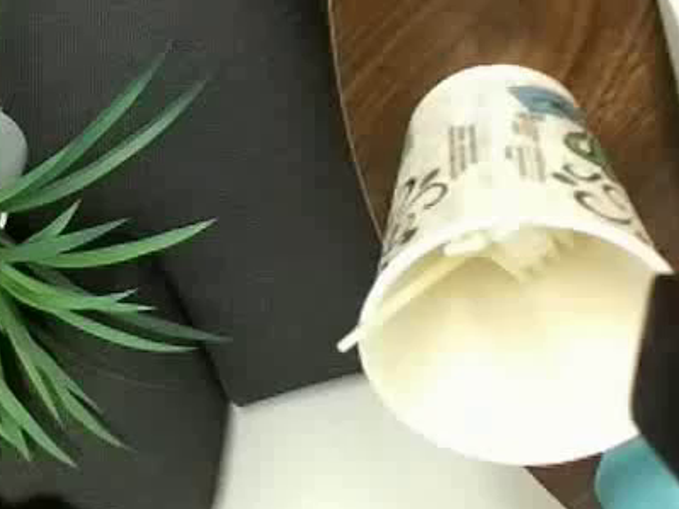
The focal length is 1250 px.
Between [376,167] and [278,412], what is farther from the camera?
[278,412]

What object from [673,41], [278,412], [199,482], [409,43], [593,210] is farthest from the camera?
[278,412]

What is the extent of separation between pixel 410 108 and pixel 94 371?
0.758 meters

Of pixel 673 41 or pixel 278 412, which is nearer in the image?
pixel 673 41

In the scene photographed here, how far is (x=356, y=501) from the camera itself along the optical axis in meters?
1.310

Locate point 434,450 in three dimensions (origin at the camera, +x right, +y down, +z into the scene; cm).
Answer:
(9.0, 19.7, 132.8)

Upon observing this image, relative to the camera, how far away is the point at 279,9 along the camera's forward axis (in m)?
1.128

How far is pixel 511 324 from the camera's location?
40.9cm

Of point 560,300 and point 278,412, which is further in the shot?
point 278,412

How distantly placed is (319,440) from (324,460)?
0.095 ft

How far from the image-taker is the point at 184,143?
1.188m

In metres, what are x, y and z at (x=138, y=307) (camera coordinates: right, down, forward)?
(-0.176, 0.047, 1.094)

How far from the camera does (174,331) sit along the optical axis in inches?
45.72

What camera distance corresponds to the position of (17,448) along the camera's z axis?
3.668 ft

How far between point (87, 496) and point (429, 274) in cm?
94.0

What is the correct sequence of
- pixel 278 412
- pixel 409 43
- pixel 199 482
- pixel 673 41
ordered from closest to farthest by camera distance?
pixel 673 41, pixel 409 43, pixel 199 482, pixel 278 412

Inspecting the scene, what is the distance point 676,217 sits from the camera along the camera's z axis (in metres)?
0.474

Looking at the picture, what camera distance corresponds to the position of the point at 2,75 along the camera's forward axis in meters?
1.129

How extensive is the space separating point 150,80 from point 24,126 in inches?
6.28

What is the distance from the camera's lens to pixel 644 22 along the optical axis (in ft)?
1.413

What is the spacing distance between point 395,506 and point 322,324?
0.194 meters

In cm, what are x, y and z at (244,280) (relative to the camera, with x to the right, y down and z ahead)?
(-9.8, 2.6, 129.1)

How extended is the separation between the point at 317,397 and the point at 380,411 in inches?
3.28
